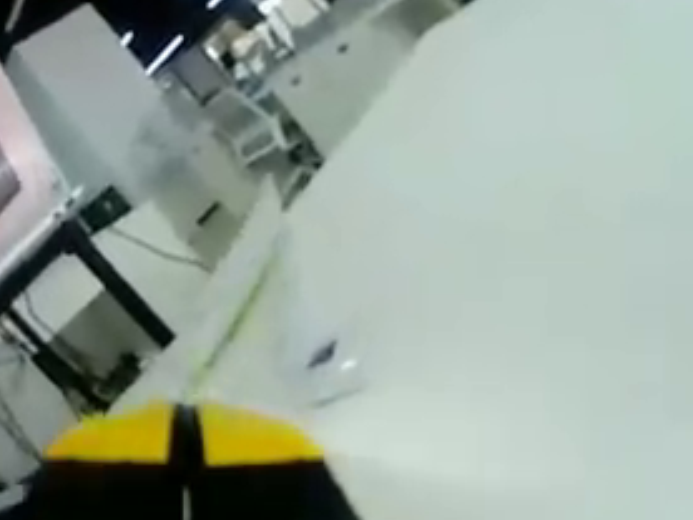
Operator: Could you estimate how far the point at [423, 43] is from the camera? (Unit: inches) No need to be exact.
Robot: 38 inches
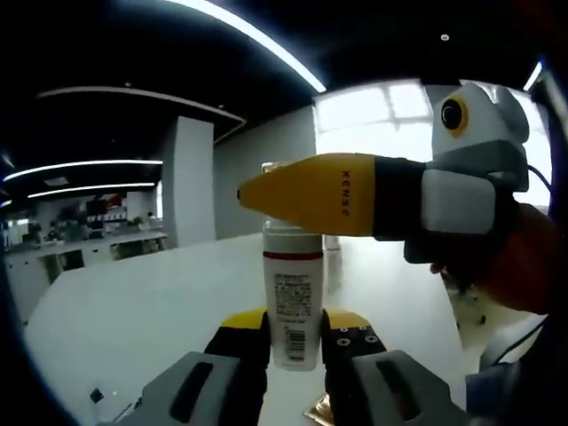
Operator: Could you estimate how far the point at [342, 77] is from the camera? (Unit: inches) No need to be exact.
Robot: 84 inches
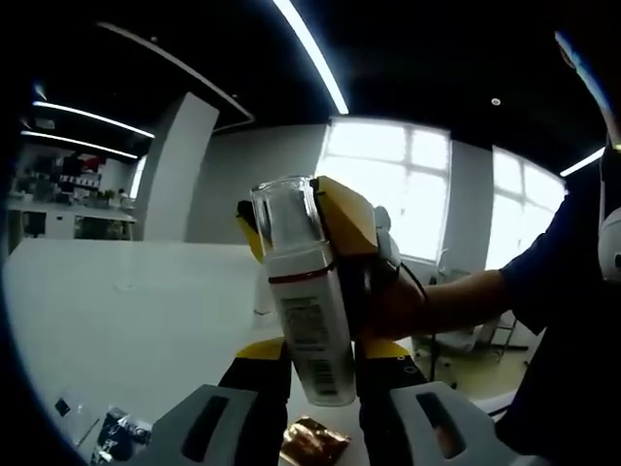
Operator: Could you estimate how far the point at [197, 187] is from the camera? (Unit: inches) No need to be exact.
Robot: 128 inches
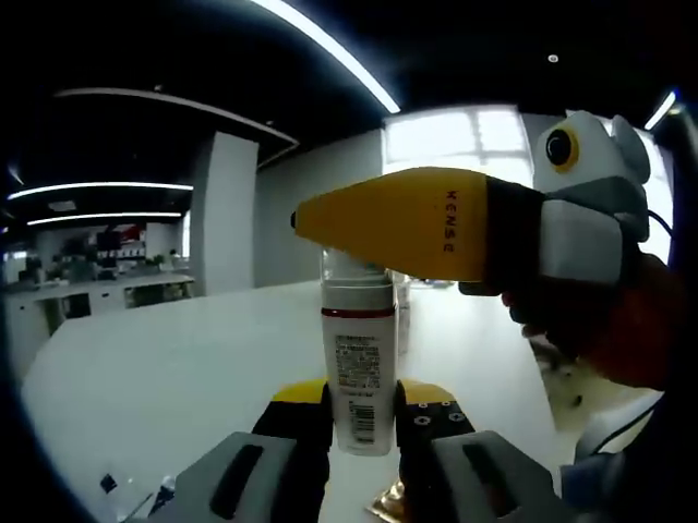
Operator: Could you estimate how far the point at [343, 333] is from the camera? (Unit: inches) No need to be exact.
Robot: 3 inches
